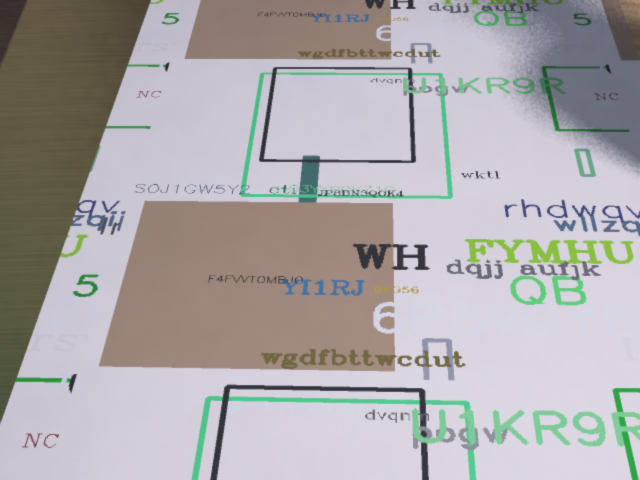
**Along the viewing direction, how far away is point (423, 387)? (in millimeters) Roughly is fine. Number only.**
314

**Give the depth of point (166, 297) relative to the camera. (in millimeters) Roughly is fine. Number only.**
347

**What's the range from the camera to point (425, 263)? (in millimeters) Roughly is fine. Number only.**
357

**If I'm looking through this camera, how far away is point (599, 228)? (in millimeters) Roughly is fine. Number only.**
369

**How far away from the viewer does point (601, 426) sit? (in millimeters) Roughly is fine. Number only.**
302

